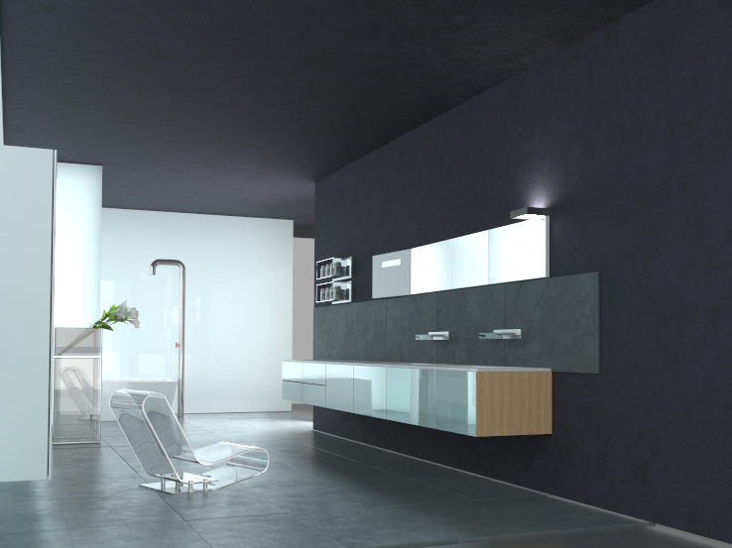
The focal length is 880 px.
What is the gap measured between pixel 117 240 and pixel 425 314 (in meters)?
8.33

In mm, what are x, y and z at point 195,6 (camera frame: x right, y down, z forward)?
(-1265, -1990, 6702)

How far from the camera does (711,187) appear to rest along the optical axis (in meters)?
5.81

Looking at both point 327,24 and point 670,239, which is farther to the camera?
point 327,24

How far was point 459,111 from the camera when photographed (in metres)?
9.23

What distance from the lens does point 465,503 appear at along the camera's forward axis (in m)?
6.96

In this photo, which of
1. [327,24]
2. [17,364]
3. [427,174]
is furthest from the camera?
[427,174]

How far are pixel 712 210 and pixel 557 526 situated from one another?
2.41 metres

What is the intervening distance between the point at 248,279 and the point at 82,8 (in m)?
10.5

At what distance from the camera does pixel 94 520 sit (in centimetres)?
626

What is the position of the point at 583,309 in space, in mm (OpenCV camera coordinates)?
(1751, 287, 7021)

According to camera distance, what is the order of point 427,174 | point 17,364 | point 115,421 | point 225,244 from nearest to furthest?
point 17,364, point 427,174, point 115,421, point 225,244

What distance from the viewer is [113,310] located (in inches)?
453

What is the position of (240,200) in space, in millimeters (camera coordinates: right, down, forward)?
(-2163, -1260, 15336)

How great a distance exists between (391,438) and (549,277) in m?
3.82

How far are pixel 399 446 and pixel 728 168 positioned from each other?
225 inches

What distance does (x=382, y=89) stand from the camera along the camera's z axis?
28.7 ft

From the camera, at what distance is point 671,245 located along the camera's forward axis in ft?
20.2

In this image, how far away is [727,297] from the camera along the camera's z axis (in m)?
5.62

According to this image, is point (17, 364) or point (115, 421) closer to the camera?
point (17, 364)

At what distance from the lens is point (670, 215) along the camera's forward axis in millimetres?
6169

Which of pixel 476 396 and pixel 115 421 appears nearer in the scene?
pixel 476 396

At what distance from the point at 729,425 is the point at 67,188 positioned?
9543mm
